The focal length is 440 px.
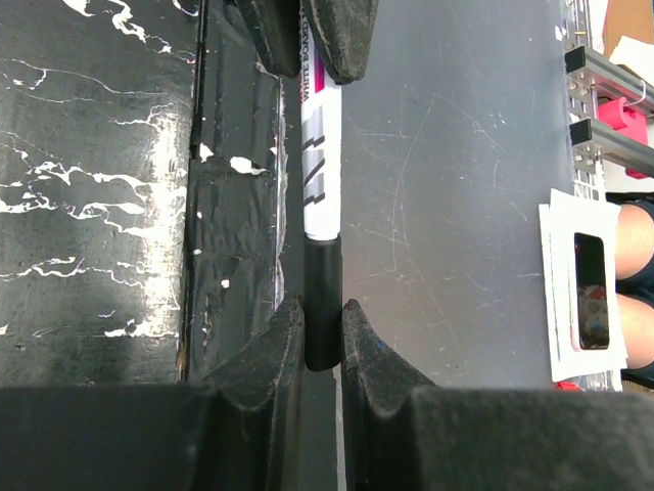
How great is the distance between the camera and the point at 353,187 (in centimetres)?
38.7

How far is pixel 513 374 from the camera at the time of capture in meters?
0.475

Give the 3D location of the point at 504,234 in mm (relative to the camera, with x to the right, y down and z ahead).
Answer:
(200, -12, 495)

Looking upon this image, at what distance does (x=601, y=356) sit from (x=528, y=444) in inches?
25.42

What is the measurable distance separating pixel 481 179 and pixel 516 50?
20.0cm

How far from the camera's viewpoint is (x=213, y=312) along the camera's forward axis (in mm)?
309

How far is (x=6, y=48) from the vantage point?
0.261 metres

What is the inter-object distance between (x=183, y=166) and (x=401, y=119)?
22.1 centimetres

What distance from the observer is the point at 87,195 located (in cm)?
27.5

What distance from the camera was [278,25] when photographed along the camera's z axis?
9.8cm

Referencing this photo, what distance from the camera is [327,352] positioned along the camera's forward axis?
126 mm

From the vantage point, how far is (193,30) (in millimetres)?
327

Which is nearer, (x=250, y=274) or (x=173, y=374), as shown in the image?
(x=173, y=374)

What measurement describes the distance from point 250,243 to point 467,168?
0.871ft

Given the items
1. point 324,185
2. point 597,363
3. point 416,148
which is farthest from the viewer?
point 597,363

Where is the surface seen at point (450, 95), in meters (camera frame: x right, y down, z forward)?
(0.133, -0.161, 0.474)

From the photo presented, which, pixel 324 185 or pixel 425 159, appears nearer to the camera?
pixel 324 185

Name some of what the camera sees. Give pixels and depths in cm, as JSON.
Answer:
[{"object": "whiteboard marker", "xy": [322, 174], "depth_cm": 11.2}]
